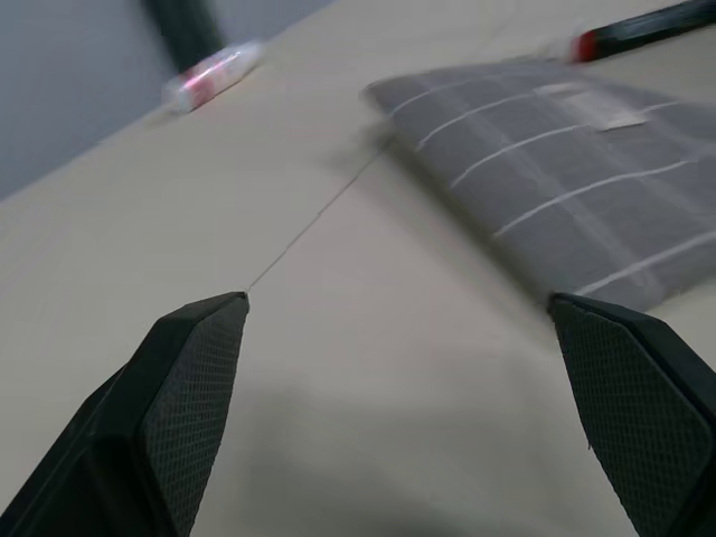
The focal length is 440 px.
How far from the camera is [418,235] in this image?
18.9 centimetres

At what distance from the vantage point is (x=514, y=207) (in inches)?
6.38

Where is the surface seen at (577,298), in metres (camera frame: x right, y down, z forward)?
(0.048, 0.006, 0.095)

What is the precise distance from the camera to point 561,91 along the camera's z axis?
21.4 centimetres

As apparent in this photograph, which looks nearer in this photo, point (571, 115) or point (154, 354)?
point (154, 354)

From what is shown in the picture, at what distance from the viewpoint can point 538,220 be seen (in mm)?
155

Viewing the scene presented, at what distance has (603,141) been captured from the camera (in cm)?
17.8

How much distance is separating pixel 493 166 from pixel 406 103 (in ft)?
0.246

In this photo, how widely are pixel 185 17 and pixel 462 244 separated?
872 millimetres

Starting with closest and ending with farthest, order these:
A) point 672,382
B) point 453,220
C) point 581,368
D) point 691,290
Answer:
1. point 672,382
2. point 581,368
3. point 691,290
4. point 453,220

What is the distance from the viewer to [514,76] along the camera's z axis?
23.3cm

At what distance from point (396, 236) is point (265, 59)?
1.314ft

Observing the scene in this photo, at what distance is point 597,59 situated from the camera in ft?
0.881

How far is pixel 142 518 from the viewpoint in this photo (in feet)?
0.199

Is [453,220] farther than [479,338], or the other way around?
[453,220]

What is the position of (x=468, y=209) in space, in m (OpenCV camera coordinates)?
(0.045, -0.025, 0.179)

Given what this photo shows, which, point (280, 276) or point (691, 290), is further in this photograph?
point (280, 276)

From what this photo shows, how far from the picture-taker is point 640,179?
0.158 meters

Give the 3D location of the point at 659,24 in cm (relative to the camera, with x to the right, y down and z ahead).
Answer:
(18.0, -14.7, 25.8)

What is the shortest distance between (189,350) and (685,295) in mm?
144

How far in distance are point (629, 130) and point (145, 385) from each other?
0.202 meters

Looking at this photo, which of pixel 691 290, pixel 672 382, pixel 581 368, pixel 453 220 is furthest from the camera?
pixel 453 220

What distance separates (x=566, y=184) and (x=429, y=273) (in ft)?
0.201
